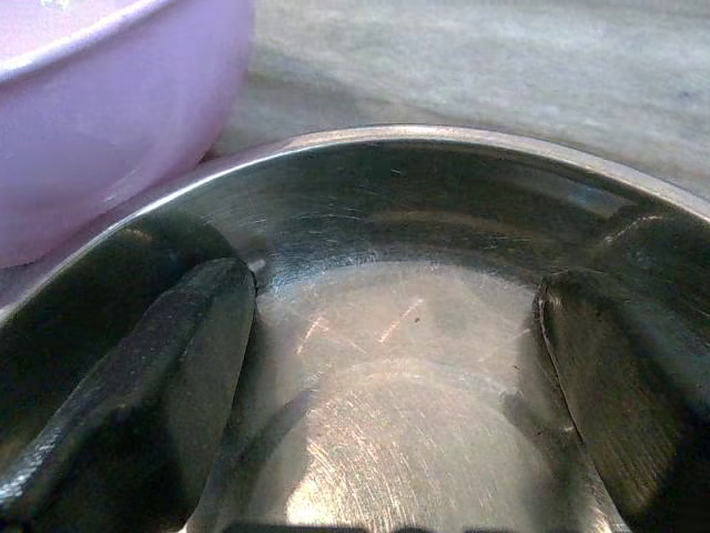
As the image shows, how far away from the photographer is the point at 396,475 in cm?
8.8

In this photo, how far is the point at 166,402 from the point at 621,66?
173mm

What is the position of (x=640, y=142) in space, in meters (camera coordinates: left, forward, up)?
(-0.086, 0.134, 0.035)

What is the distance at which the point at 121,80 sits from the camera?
0.081 m

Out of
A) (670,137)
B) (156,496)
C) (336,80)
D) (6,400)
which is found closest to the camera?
(156,496)

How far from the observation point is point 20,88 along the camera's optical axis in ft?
0.222

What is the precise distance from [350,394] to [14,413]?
6.3cm

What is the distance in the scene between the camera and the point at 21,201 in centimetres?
8.3

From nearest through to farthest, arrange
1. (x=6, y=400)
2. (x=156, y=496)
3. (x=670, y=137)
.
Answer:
1. (x=156, y=496)
2. (x=6, y=400)
3. (x=670, y=137)

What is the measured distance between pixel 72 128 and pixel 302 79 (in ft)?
0.328

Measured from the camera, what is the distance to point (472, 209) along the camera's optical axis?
10.1 cm

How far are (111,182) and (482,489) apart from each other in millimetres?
98

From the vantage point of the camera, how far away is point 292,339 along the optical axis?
0.104 metres

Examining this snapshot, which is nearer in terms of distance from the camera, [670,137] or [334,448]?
[334,448]

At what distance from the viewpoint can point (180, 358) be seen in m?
0.065

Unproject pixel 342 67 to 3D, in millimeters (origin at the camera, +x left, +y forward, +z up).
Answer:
(5, 167, 72)

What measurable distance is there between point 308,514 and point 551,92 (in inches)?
5.66

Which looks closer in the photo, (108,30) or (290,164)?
(108,30)

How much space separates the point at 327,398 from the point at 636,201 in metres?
0.075

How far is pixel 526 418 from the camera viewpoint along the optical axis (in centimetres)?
9.1

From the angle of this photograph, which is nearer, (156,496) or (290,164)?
(156,496)

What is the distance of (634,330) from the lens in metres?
0.068

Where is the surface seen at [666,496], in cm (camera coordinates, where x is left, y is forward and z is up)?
(-4.2, 6.0, -3.2)
